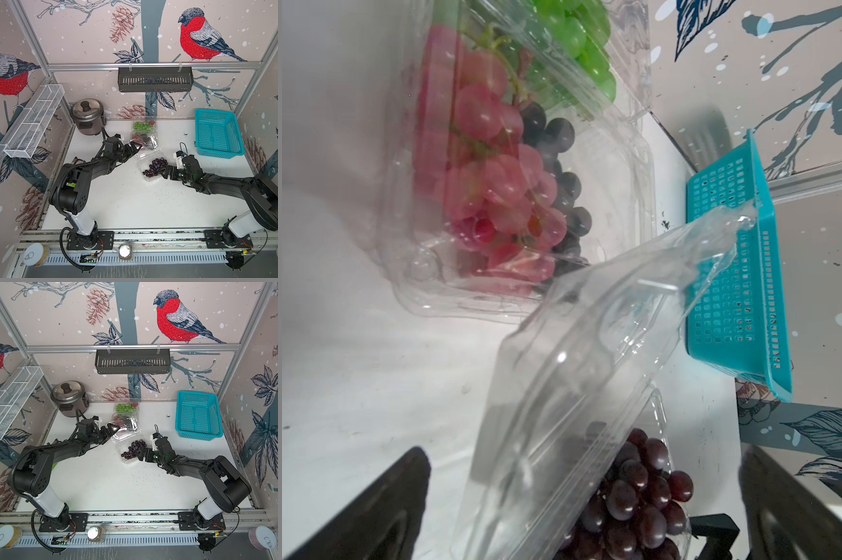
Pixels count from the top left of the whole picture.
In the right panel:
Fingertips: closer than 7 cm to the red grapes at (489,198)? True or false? False.
